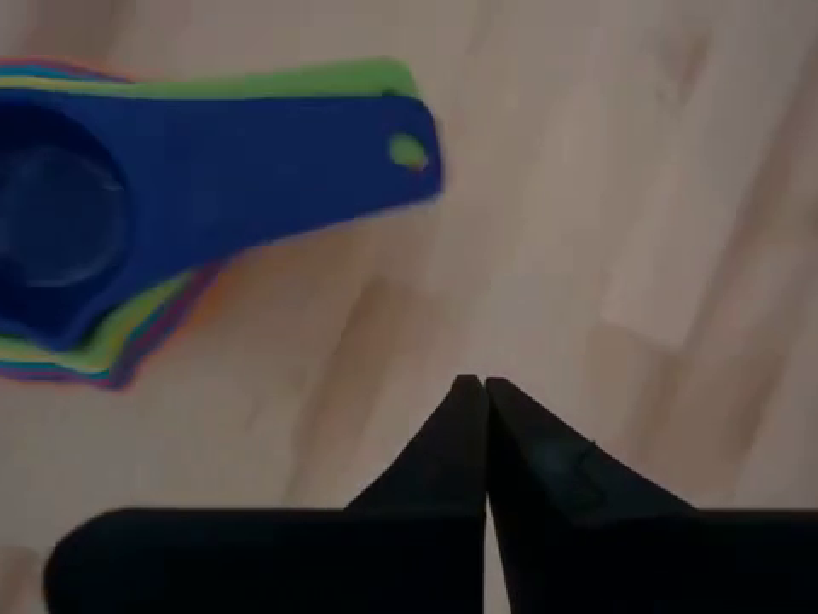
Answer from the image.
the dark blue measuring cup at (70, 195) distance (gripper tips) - 11 centimetres
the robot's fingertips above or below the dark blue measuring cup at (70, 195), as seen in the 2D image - below
